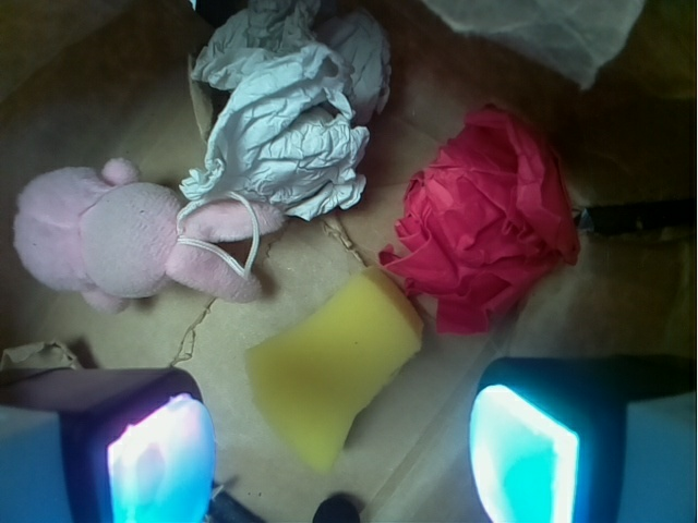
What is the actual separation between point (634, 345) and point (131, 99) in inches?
7.61

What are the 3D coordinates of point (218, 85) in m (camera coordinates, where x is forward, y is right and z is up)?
(0.108, -0.035, 0.056)

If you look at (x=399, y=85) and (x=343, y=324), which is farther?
(x=399, y=85)

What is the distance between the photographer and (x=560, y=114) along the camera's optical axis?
97mm

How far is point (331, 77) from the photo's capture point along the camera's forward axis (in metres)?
0.08

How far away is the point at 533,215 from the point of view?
8.0cm

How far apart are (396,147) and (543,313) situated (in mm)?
79

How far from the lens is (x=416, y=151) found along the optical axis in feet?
0.45

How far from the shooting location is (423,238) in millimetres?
99

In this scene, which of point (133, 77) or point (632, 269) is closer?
point (632, 269)

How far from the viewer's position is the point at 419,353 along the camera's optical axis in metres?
0.13

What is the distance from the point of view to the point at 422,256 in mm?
100

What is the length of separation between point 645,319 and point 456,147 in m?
0.07

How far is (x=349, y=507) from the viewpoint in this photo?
0.12 m

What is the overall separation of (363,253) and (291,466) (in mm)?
84

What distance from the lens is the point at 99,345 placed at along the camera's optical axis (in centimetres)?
14.3

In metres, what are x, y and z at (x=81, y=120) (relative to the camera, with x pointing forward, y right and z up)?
(0.137, -0.100, 0.059)

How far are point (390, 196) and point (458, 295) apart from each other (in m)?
0.05

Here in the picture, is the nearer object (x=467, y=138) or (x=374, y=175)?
(x=467, y=138)

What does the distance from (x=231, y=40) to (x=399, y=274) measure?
85 millimetres

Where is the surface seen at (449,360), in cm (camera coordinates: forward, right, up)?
(12.9, 4.3, -3.4)
